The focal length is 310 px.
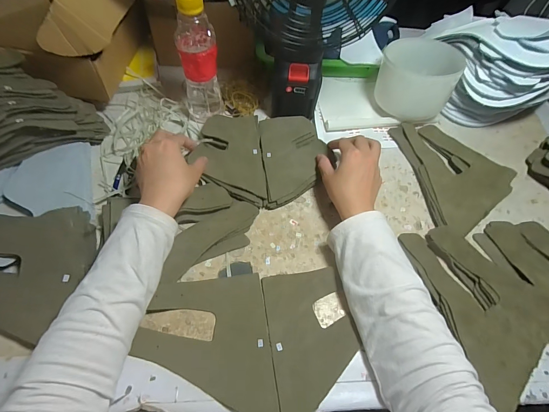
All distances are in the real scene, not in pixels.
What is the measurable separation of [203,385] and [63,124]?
391 millimetres

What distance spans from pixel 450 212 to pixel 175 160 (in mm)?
374

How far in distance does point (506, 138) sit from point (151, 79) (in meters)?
0.629

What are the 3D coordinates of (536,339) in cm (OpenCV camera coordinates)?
(29.3, 14.9, 34.2)

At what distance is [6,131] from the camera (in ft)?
1.259

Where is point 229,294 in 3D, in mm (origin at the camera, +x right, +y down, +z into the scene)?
(-54, 106, 368)

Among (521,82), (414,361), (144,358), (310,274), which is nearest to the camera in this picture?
(414,361)

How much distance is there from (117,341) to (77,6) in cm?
39.7

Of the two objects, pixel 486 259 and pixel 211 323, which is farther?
pixel 486 259

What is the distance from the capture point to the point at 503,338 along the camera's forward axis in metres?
0.343

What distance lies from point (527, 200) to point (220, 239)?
46.8 cm

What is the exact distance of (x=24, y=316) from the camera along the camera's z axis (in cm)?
33.5

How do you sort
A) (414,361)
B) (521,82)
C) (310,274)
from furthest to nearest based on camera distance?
(521,82)
(310,274)
(414,361)

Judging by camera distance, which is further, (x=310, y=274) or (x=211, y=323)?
(x=310, y=274)

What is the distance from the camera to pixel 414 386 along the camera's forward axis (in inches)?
11.36

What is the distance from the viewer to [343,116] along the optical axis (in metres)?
0.536

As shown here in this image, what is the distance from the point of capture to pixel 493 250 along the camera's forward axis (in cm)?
41.5

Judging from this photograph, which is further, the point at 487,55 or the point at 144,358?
the point at 487,55

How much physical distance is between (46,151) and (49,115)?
0.054 metres

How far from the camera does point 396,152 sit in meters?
0.505

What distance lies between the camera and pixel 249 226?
417 mm

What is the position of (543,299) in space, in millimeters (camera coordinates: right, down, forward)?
(318, 111, 361)

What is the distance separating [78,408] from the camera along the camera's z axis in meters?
0.261
